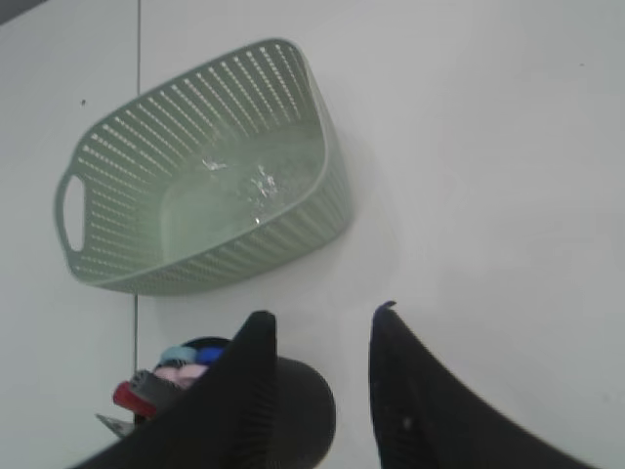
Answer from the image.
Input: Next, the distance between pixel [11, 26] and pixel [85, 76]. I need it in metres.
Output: 0.236
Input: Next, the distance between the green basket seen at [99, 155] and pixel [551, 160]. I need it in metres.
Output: 0.353
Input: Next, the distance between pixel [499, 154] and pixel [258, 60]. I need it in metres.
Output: 0.195
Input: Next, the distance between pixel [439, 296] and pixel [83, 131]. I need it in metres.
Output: 0.441
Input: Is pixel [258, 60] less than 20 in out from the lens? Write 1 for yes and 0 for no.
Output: 1
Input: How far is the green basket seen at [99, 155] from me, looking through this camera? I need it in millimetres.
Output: 409
